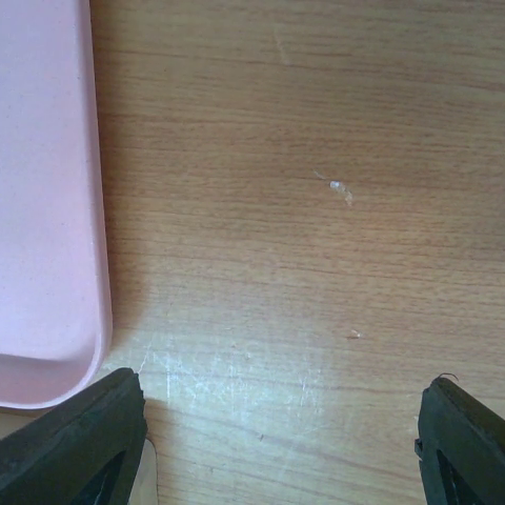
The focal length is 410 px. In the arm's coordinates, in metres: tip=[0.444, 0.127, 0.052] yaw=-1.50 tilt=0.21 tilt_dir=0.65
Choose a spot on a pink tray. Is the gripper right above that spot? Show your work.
Pink tray: pixel (28, 318)
Where the gripper would land: (300, 324)
Offset right in the picture ≈ -0.094 m
Offset up in the picture ≈ -0.002 m
Picture right, in the arm's axes = (cos(yaw), sin(yaw)) = (cos(-1.50), sin(-1.50)) = (0.071, -0.997)
Picture up, in the arm's axes = (-sin(yaw), cos(yaw)) = (0.997, 0.071)
Move = offset right · picture right + offset up · picture up = -0.094 · (0.071, -0.997) + (-0.002) · (0.997, 0.071) = (-0.009, 0.094) m
New position = tip + move = (0.444, 0.127) + (-0.009, 0.094) = (0.435, 0.221) m
Length of the move = √((-0.009)² + 0.094²) = 0.094 m
Lined up (within 0.02 m)? 0.094 ≥ 0.02, so no
